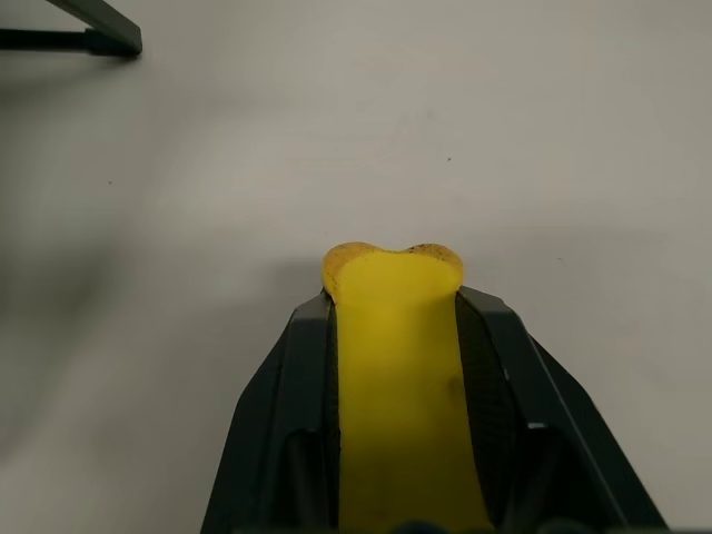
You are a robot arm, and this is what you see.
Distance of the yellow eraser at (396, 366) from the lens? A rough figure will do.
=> It's roughly 9 centimetres from the lens.
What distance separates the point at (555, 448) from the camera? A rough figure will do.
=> It's 6 centimetres away.
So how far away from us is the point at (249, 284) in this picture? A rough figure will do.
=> 12 centimetres from the camera.
